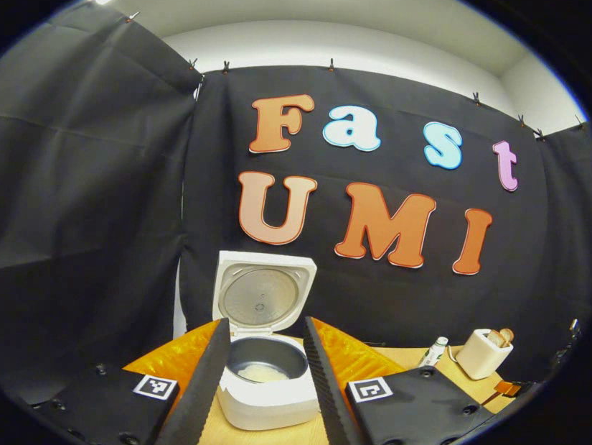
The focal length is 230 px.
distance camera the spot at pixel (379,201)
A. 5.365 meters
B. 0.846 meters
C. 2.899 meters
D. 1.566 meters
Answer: B. 0.846 meters
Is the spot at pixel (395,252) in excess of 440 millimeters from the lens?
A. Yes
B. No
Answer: A. Yes
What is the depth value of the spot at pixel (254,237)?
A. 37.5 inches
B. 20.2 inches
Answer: A. 37.5 inches
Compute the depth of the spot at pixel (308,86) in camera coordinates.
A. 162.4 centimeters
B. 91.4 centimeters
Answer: B. 91.4 centimeters
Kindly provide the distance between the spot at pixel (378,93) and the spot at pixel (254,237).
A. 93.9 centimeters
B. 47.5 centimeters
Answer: A. 93.9 centimeters
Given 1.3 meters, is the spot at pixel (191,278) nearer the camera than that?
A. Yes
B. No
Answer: A. Yes
